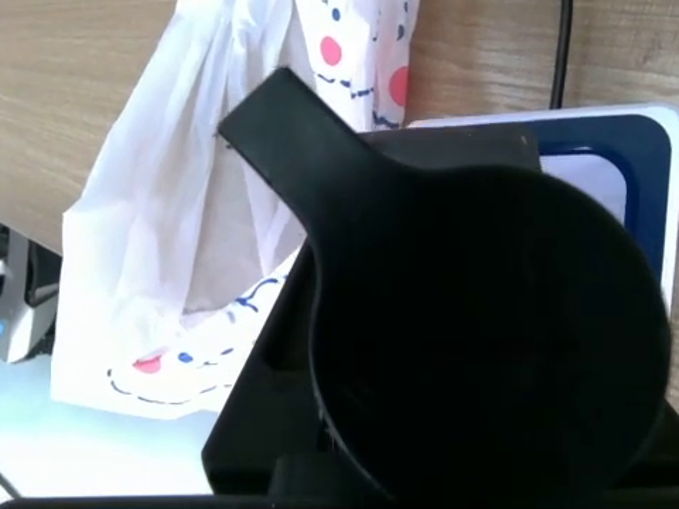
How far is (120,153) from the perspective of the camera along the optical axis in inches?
11.41

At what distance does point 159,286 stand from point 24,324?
138.9 centimetres

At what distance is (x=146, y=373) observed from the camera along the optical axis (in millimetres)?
192

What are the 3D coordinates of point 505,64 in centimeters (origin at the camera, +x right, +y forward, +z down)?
(8.2, 22.0, -9.3)

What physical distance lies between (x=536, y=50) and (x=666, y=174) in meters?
0.106

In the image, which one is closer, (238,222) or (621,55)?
(621,55)

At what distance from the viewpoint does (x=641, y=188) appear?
0.457 feet

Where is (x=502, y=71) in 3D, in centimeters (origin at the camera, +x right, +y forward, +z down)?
(8.0, 22.1, -9.0)

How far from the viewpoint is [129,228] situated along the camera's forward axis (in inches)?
11.59

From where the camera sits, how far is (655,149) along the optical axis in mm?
135

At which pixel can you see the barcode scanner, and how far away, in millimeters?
(633, 149), 139 millimeters

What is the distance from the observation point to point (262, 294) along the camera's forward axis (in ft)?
0.568

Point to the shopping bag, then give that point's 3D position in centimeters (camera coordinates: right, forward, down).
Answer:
(186,283), at (-10.3, 32.3, 1.9)

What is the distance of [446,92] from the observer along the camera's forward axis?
0.781 feet

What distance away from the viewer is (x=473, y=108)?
0.229 m

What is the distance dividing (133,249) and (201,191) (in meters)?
0.057

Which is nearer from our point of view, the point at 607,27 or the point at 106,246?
the point at 607,27

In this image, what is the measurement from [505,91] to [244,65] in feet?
0.520

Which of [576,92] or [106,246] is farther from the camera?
[106,246]
